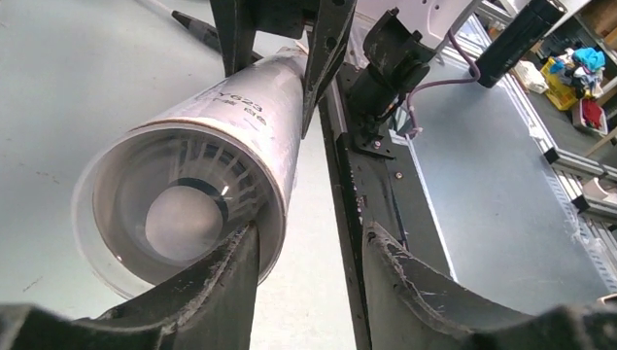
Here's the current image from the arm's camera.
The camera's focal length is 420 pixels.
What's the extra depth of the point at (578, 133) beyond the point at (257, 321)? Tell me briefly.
The point at (578, 133) is farther by 298.1 cm.

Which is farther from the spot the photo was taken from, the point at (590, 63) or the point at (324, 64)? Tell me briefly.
That would be the point at (590, 63).

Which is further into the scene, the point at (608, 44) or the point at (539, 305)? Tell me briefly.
The point at (608, 44) is deeper.

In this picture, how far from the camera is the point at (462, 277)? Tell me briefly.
Depth: 51.7 cm.

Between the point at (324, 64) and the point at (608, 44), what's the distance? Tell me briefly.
447.7 cm

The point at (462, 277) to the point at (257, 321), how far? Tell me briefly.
Straight line: 28.1 cm.

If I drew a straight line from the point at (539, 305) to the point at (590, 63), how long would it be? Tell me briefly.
Roughly 360.3 cm.

